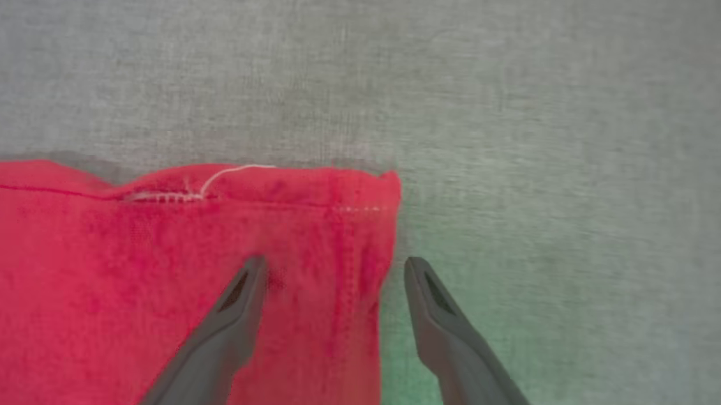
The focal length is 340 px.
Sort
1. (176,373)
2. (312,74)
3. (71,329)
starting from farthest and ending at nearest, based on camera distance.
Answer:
(312,74)
(71,329)
(176,373)

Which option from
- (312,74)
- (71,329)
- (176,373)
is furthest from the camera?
(312,74)

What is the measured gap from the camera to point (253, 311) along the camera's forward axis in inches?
3.30

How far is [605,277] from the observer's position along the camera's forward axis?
0.409 feet

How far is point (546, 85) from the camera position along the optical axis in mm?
139

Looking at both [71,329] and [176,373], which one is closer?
[176,373]

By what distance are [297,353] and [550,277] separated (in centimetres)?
9.0

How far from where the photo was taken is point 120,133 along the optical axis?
0.377ft

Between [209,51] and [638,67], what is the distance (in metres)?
0.17

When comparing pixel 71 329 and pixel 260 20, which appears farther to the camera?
pixel 260 20

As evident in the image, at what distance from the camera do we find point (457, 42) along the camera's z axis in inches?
5.50

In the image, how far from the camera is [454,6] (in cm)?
14.4

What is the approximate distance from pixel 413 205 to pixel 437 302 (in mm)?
40

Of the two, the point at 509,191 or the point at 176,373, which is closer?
the point at 176,373

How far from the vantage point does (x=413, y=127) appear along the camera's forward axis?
12.8cm

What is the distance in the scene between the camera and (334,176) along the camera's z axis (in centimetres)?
11.4

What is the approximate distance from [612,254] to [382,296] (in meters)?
0.08

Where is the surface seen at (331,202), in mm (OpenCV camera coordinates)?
(-10, 0, 111)

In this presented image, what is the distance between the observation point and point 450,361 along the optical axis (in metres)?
0.07

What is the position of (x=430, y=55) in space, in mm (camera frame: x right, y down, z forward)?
(26, -55, 137)

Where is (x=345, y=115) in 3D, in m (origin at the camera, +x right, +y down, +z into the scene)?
(-0.006, -0.031, 0.126)

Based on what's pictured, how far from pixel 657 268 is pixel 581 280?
0.103 feet
